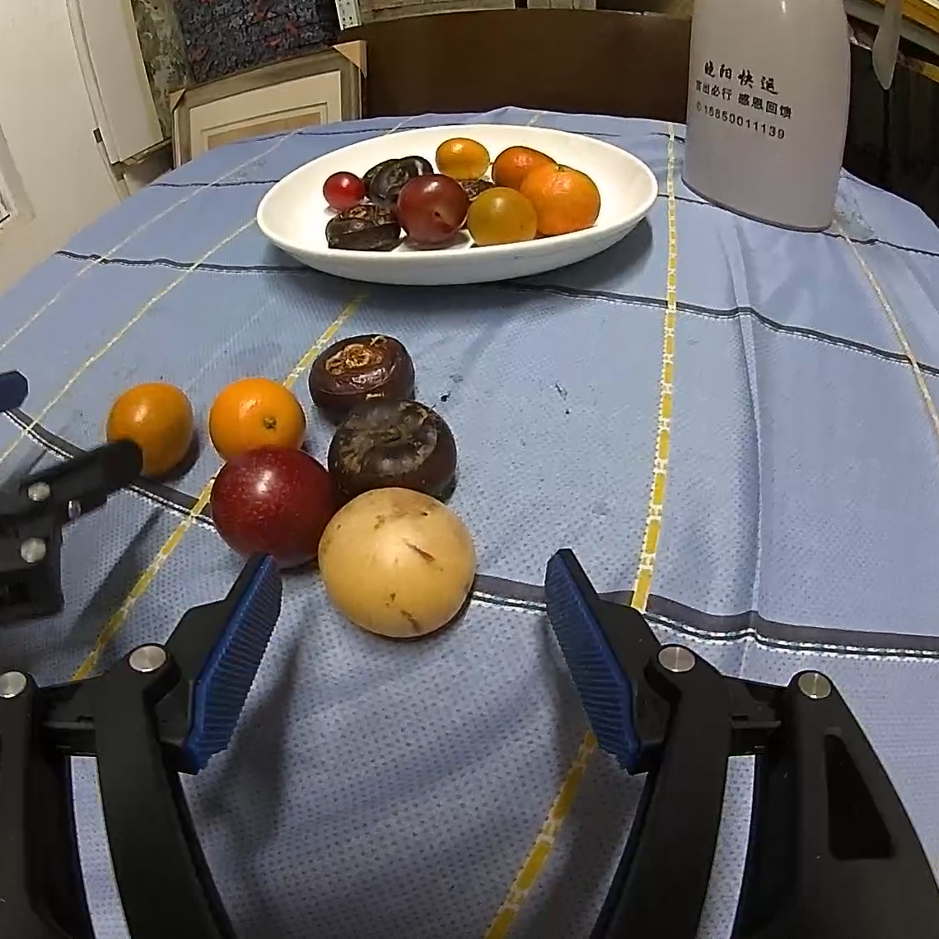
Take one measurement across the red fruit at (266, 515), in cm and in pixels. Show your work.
Actual size ≈ 3.5 cm
Opposite edges: (248, 555), (298, 449)
Size in pixels = √((298 − 248)² + (555 − 449)²) = 117 px
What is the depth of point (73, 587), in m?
0.158
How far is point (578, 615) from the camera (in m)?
0.092
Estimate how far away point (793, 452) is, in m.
0.154
